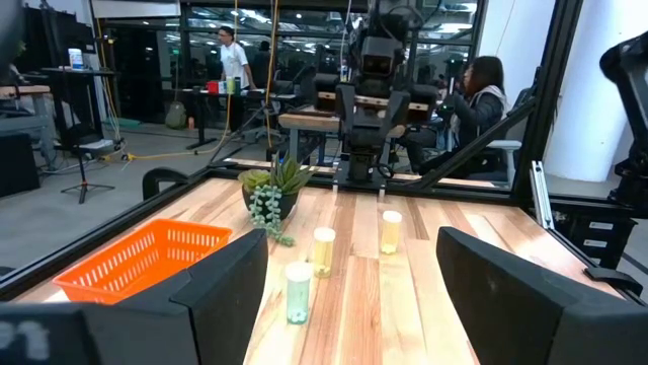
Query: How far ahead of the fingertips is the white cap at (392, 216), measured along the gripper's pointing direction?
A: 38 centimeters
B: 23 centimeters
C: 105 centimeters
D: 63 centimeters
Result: A: 38 centimeters
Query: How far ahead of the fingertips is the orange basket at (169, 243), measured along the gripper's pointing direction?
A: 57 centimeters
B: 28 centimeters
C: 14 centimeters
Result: B: 28 centimeters
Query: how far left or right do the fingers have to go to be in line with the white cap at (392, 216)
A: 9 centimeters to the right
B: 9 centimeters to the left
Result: A: 9 centimeters to the right
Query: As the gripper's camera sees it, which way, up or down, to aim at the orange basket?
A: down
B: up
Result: A: down
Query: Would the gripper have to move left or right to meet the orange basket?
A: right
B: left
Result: B: left
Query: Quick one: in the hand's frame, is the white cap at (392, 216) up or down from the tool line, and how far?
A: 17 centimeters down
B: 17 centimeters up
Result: A: 17 centimeters down
